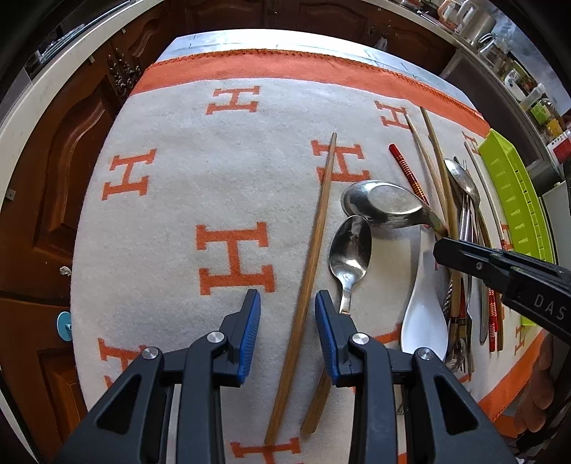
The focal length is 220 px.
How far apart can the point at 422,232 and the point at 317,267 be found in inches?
3.48

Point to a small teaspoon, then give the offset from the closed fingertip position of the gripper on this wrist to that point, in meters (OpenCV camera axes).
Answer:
(350, 250), offset (0.042, -0.030, 0.005)

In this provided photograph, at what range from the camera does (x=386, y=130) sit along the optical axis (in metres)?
0.184

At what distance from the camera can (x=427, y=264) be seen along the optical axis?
0.470 ft

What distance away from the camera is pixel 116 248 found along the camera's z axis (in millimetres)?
121

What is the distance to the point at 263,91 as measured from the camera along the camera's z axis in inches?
6.98

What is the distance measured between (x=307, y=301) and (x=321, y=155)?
0.363ft

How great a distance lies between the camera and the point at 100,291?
111 millimetres

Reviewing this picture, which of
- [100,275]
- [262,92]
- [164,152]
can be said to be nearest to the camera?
[100,275]

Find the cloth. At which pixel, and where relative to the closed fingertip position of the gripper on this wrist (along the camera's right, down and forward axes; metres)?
[178, 200], offset (-0.072, -0.064, 0.006)

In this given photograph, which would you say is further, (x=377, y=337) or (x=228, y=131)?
(x=228, y=131)

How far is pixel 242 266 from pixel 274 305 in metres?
0.031

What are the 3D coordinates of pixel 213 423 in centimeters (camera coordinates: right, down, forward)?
(-1.9, 4.8, 4.1)

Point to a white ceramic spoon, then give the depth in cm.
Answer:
(425, 314), 13.2 cm

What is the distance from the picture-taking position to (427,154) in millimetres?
181

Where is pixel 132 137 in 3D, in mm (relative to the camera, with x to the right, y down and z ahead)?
(-138, -95, 147)

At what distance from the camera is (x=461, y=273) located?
124 mm

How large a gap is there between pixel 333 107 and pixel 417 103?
0.151 m

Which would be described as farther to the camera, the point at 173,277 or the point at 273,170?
the point at 273,170

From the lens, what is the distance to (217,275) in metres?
0.127
